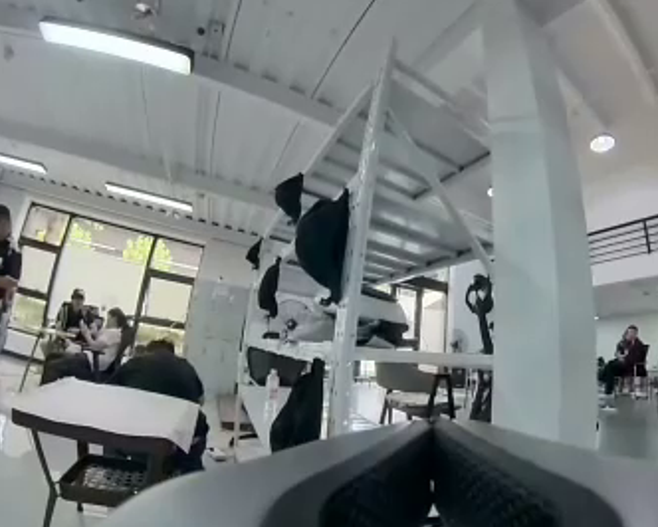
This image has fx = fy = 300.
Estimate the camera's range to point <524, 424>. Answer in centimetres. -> 57.9 centimetres
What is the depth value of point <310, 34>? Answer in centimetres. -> 187.7 centimetres
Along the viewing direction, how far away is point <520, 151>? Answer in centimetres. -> 79.7 centimetres
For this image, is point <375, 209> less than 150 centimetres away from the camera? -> yep
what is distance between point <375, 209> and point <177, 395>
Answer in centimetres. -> 167.4 centimetres
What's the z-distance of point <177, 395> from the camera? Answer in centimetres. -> 176.3 centimetres
